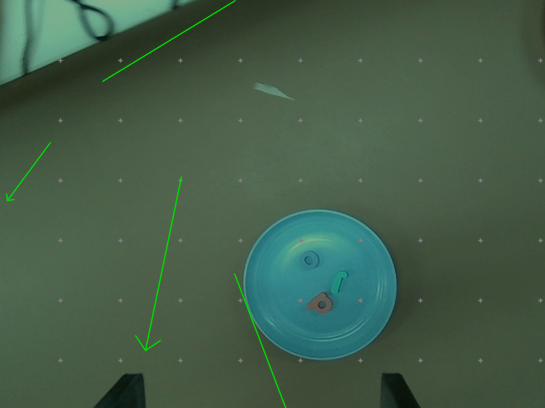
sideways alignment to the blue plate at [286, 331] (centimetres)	0.6 to the right
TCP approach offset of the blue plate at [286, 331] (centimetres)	36.7
